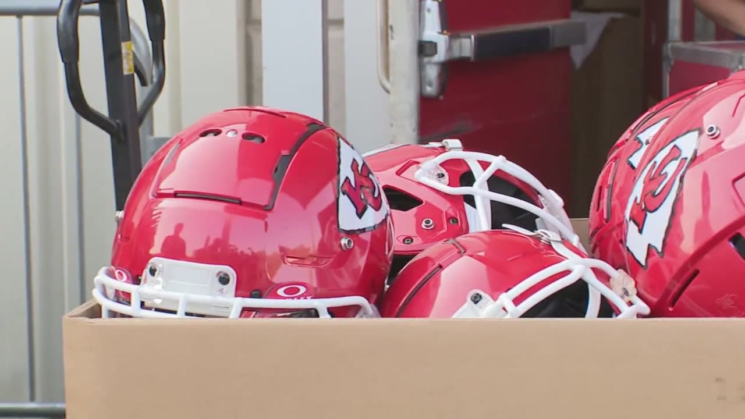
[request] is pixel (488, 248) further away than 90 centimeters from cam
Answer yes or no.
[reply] yes
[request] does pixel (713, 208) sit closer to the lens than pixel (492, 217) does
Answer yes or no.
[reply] yes
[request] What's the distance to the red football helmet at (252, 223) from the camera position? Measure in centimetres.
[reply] approx. 112.0 centimeters
